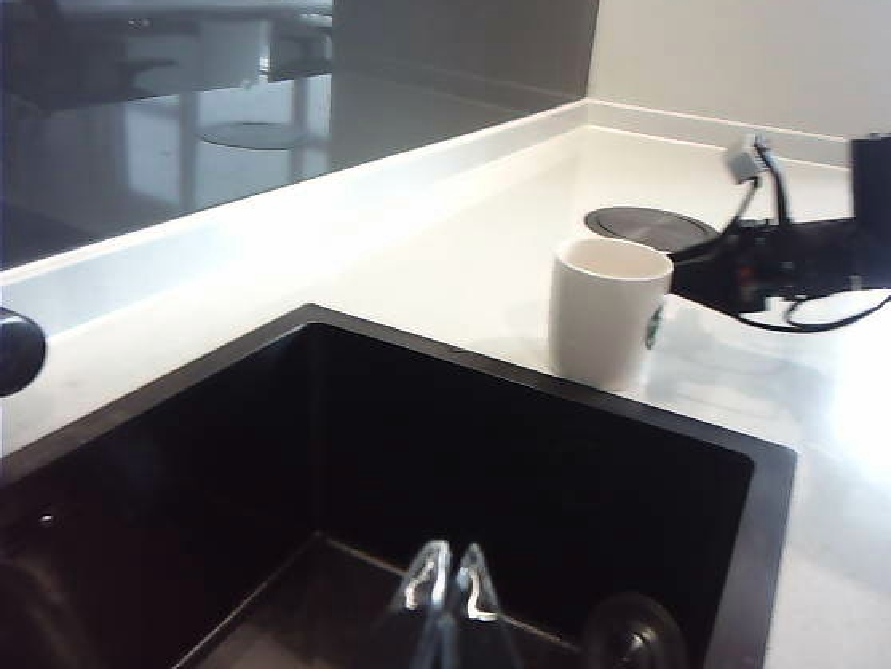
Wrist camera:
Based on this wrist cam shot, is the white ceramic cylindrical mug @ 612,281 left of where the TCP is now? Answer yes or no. No.
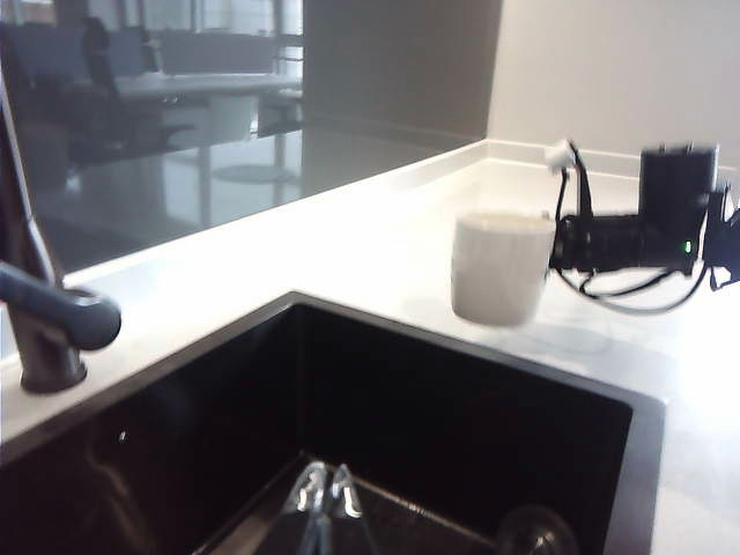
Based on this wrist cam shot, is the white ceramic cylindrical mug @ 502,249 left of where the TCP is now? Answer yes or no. No.
